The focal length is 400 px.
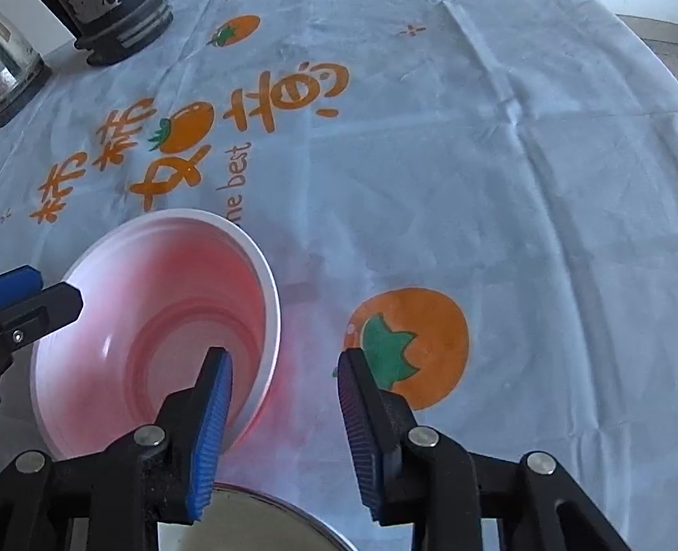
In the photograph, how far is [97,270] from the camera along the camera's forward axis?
0.16 m

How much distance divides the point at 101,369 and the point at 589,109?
311 millimetres

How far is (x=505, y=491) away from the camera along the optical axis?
0.07 m

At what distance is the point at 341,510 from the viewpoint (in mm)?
138

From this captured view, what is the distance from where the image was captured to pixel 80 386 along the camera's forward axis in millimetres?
148

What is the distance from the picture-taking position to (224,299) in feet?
0.58

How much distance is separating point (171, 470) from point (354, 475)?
9.2 centimetres

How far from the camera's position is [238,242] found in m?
0.14

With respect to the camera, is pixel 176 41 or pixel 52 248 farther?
pixel 176 41

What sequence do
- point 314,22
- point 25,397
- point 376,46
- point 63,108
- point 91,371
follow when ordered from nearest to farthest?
point 91,371
point 25,397
point 376,46
point 314,22
point 63,108

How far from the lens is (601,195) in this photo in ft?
0.58

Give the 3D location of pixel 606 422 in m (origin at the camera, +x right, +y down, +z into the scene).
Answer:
(0.112, 0.060, 0.130)

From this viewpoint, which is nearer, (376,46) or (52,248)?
(52,248)

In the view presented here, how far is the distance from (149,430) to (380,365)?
0.342 ft

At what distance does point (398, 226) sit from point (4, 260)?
0.31m

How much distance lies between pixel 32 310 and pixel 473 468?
0.518 feet

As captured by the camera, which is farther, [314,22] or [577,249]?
[314,22]

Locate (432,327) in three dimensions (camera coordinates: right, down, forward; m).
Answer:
(0.039, 0.022, 0.166)

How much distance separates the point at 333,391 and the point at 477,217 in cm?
10.5

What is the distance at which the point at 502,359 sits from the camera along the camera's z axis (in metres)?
0.15

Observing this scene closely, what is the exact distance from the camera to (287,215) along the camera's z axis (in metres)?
0.21

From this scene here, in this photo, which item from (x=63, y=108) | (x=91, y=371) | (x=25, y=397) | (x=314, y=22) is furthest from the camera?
(x=63, y=108)

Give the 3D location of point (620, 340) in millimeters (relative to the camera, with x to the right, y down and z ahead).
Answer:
(125, 29, 144)
